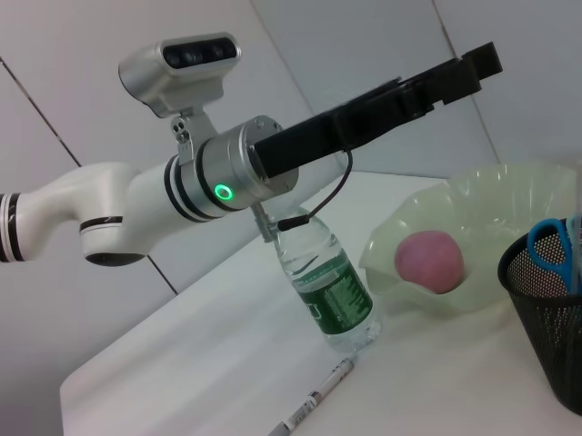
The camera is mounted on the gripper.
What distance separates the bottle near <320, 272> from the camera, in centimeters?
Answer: 50.0 centimeters
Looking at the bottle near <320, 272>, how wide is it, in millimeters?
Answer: 57 millimeters
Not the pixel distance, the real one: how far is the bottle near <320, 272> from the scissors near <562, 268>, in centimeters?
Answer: 20.6 centimeters
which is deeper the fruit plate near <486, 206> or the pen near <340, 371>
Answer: The fruit plate
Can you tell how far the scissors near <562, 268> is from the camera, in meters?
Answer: 0.360 meters
